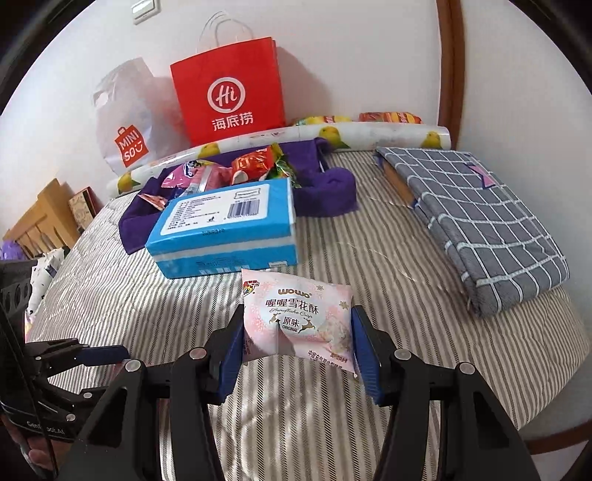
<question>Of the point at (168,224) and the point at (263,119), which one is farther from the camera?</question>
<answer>point at (263,119)</answer>
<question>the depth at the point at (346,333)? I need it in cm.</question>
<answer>10.1</answer>
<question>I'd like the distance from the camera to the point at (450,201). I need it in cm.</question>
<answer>23.9</answer>
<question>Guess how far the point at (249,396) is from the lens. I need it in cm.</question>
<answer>14.2</answer>
